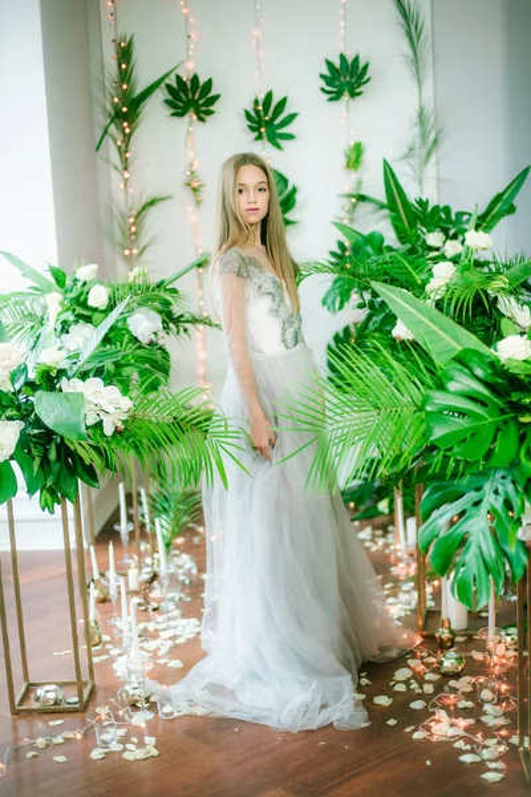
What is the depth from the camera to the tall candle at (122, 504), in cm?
403.7
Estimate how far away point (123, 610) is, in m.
3.48
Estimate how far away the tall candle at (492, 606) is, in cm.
333.0
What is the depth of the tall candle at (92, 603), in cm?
365.2
